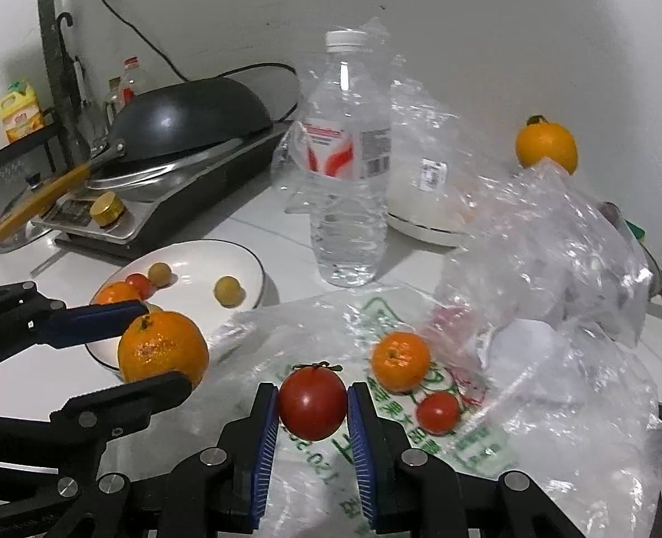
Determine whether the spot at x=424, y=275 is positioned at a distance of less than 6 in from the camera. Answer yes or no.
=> No.
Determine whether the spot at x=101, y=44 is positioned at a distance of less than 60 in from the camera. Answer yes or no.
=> Yes.
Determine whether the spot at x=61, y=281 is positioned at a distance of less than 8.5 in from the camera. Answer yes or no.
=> No.
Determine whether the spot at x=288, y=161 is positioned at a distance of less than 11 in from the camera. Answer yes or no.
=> No.
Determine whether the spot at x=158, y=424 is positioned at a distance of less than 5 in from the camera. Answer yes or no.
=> No.
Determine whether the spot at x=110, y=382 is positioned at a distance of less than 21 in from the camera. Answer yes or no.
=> Yes.
